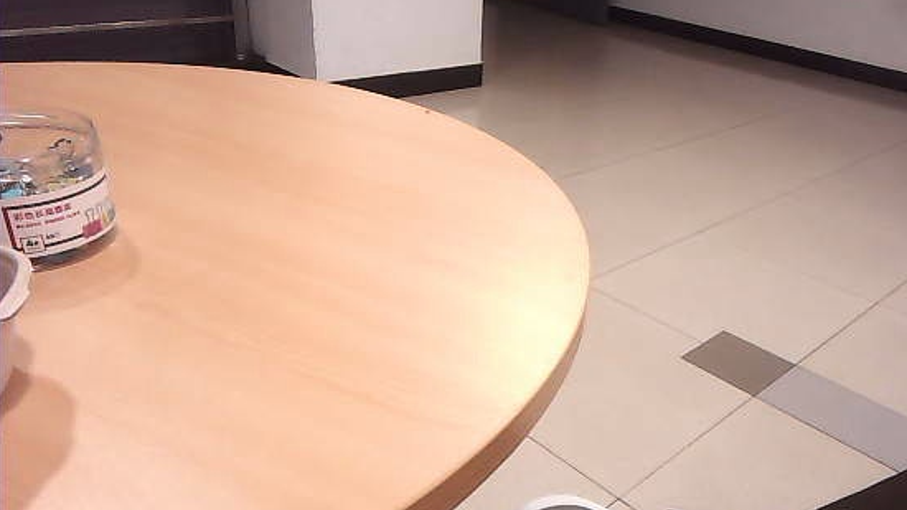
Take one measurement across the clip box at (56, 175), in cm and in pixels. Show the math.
True span ≈ 8.3 cm
Edge pixels: (56, 113), (56, 256)
Apparent span = 256 − 113 = 143 px
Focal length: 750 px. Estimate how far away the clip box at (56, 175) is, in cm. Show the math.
Depth = focal length × true span ÷ apparent span = 750 × 8.3 ÷ 143 = 43.5 cm
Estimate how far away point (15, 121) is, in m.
0.430
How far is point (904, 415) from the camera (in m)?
1.601
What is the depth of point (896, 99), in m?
4.041
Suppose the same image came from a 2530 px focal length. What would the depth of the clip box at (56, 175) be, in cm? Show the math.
Depth = focal length × true span ÷ apparent span = 2530 × 8.3 ÷ 143 = 146.8 cm
